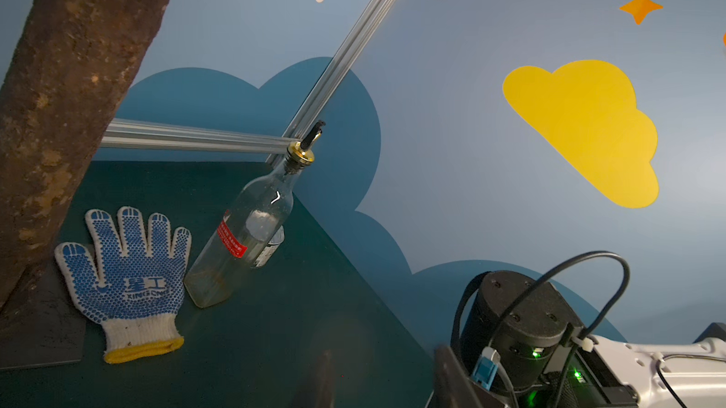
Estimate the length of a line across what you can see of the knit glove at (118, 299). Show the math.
Real size ~ 20.3 cm
Endpoints: (114, 363), (125, 206)
Size in pixels = sqrt((125 - 114)**2 + (363 - 206)**2) = 157 px
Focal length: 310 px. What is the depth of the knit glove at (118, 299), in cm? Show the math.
Depth = focal length * real size / size in pixels = 310 * 20.3 / 157 = 40.1 cm
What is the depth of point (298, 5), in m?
0.582
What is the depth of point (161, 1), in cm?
19.2
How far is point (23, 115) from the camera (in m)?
0.191
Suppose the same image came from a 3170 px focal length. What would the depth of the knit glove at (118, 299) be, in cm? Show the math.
Depth = focal length * real size / size in pixels = 3170 * 20.3 / 157 = 409.9 cm
